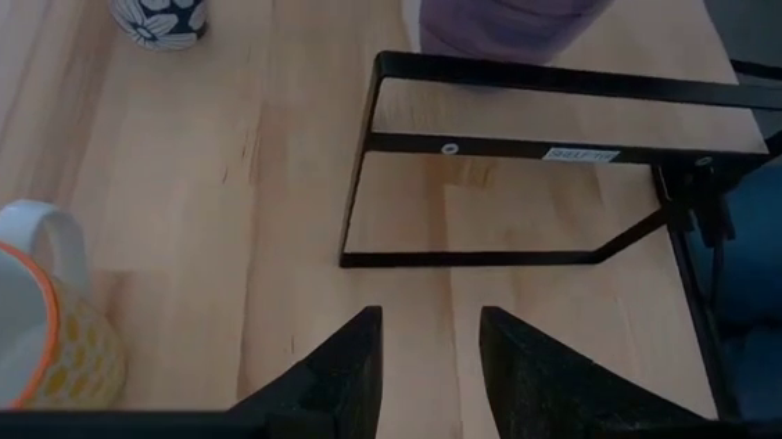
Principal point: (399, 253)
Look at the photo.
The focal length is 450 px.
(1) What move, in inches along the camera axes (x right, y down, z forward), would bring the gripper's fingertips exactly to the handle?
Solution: [-6.7, -1.4, 3.2]
